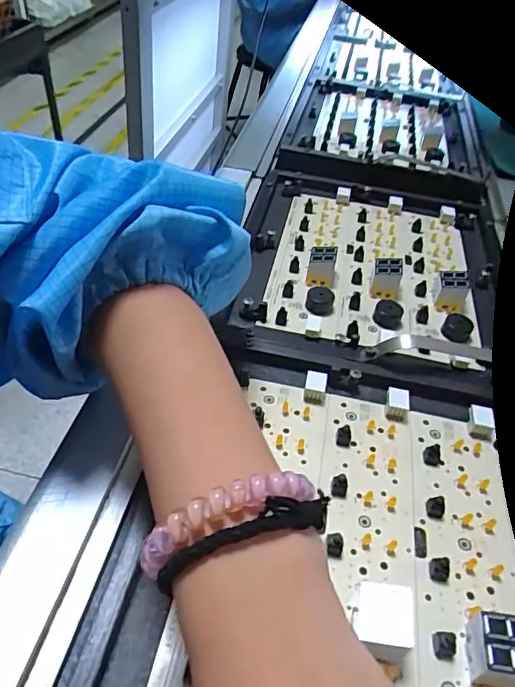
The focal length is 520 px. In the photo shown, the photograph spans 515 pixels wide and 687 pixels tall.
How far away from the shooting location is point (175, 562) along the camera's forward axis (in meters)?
0.17

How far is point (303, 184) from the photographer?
1.818ft

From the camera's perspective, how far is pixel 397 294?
0.42 meters

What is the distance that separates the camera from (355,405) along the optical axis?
0.34 m

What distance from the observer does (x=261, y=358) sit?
0.36 meters

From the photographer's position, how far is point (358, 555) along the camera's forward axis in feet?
0.87

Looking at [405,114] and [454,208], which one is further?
[405,114]

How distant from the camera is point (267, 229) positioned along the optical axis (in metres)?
0.46

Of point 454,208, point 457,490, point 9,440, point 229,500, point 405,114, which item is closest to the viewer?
point 229,500

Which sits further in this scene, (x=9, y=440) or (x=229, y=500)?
(x=9, y=440)

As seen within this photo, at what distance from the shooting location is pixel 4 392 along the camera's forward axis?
3.812 feet

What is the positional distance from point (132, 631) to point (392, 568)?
5.06 inches

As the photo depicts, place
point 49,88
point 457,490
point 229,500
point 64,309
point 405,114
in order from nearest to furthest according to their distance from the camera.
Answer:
point 229,500 → point 64,309 → point 457,490 → point 405,114 → point 49,88

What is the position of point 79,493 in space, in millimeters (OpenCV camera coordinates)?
(-91, 76, 266)

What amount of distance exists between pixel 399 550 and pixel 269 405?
4.47 inches

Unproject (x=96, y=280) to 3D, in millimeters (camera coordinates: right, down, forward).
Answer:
(-74, -29, 240)

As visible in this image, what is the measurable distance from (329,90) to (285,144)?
23.6cm

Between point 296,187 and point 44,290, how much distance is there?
38.4 cm

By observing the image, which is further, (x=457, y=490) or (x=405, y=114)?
(x=405, y=114)

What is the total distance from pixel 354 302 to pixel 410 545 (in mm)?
194

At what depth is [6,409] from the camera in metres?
1.17

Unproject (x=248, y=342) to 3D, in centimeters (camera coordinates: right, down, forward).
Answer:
(-0.6, -0.1, 36.0)

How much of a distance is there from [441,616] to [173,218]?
226 mm
